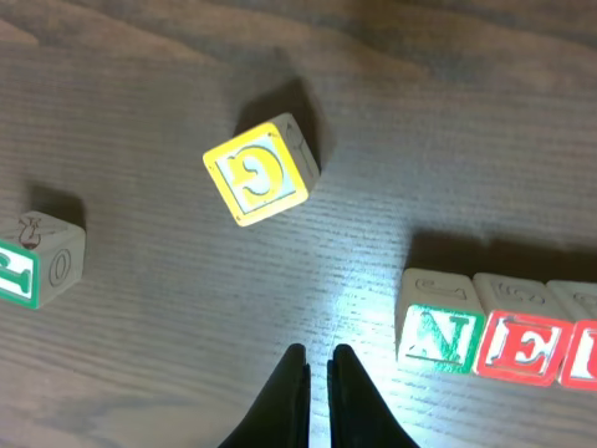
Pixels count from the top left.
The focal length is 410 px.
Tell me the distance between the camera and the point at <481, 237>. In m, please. 0.17
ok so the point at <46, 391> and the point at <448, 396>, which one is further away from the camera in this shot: point at <46, 391>
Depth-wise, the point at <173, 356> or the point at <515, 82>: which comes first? point at <515, 82>
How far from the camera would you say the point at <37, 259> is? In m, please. 0.18
